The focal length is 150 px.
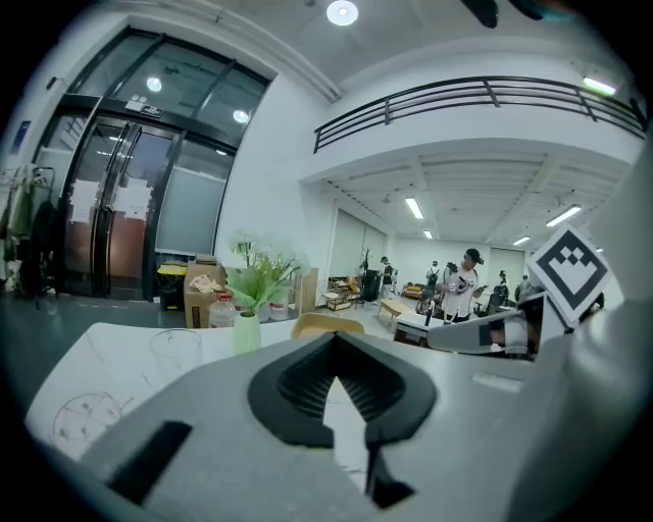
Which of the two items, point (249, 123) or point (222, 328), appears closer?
point (222, 328)

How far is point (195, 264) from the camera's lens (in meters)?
1.511

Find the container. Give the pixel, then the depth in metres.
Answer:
[327, 325], 0.399 metres

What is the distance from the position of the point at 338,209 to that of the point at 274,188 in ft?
5.774

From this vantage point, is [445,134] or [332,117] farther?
[332,117]

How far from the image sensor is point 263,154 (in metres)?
2.211

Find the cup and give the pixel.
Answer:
(173, 352)

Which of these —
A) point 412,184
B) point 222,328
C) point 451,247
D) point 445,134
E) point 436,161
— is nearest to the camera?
point 222,328

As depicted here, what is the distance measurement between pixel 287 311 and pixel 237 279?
2.107 metres

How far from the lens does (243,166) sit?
203.6 centimetres

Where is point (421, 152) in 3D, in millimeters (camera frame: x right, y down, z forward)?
(1065, -1241, 1450)

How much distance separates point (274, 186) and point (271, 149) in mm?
685

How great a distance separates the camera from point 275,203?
2.512m

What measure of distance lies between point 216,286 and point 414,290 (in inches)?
219.17

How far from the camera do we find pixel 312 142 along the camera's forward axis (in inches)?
111.93

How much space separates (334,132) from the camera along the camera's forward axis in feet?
8.388

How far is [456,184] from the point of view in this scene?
7.103 ft

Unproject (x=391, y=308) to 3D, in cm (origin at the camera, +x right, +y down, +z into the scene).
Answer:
(118.3, 99.8, 284.3)

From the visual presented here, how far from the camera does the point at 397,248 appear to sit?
18.176 feet
